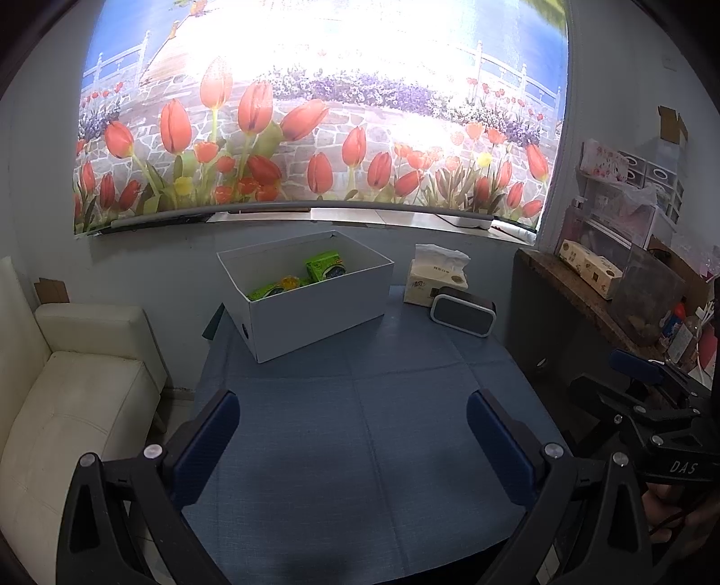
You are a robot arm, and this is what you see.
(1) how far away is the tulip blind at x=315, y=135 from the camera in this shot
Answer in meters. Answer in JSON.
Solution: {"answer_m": 0.532}
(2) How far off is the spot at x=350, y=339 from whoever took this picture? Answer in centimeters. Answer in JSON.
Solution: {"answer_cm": 50.8}
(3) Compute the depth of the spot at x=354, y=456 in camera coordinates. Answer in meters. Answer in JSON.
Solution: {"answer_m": 0.318}
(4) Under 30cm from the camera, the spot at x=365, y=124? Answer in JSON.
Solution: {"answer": false}
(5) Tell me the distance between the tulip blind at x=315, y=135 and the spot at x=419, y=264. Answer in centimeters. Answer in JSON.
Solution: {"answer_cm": 38.4}
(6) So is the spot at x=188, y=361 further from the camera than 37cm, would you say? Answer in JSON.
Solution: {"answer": true}
